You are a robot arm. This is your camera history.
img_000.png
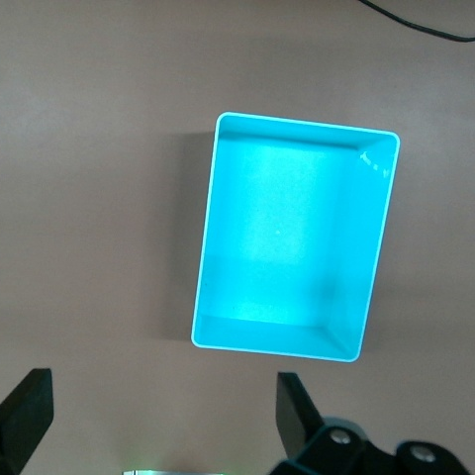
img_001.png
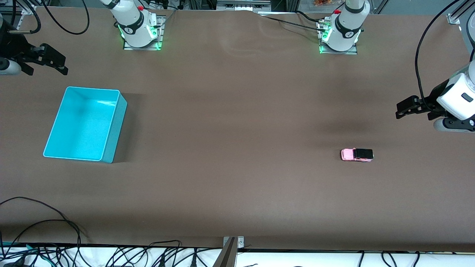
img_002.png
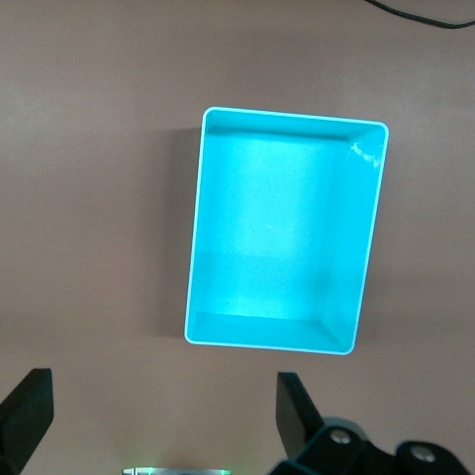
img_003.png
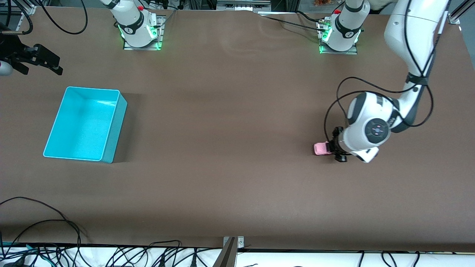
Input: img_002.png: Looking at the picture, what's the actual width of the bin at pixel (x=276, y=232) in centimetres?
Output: 26.2 cm.
